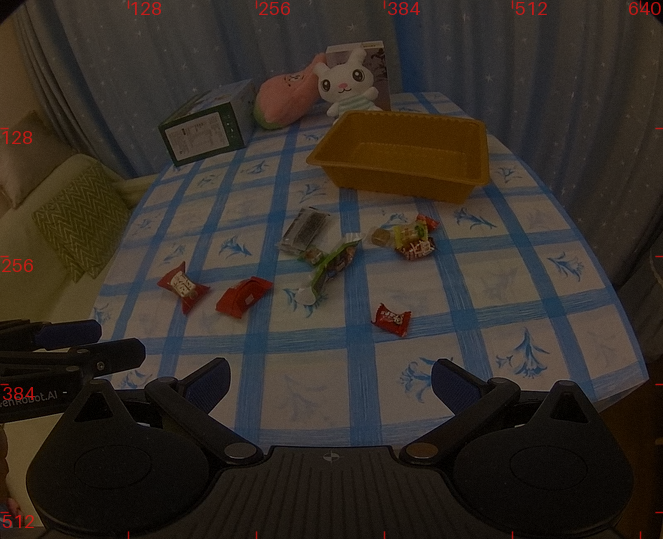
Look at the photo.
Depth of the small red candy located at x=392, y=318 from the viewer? Around 12.4 in.
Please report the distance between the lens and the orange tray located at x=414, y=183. Roughly 16.7 in from the viewpoint.
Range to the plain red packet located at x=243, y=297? It's 14.3 in away.
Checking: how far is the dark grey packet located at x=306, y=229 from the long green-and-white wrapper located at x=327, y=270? roughly 3.5 in
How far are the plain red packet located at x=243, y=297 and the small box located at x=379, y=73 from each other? approx 23.2 in
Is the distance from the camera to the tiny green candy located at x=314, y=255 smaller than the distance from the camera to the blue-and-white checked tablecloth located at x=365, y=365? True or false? false
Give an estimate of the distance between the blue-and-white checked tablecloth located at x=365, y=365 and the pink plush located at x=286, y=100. It's about 24.8 in.
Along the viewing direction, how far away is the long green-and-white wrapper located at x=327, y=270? Somewhere near 14.1 in.
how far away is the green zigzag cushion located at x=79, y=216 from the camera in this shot I'd say 37.2 in.
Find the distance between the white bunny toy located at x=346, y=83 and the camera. Maybe 21.6 in.
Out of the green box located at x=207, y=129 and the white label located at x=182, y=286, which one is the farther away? The green box lies farther out.
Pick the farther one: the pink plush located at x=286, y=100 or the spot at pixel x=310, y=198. The pink plush located at x=286, y=100 is more distant.
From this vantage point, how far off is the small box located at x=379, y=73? I'd say 23.0 in.
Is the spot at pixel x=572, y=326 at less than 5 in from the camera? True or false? false
